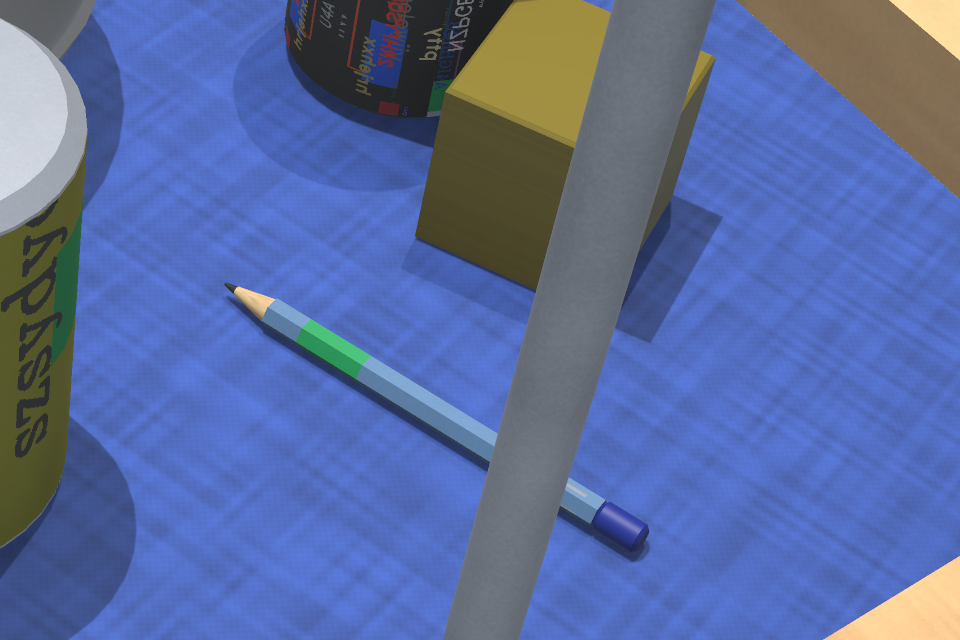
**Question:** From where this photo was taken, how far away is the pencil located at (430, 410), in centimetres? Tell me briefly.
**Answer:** It's roughly 57.8 cm from the lens.

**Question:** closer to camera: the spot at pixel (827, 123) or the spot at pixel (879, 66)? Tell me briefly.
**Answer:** It's the spot at pixel (879, 66).

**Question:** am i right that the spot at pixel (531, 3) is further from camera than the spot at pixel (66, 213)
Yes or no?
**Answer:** yes

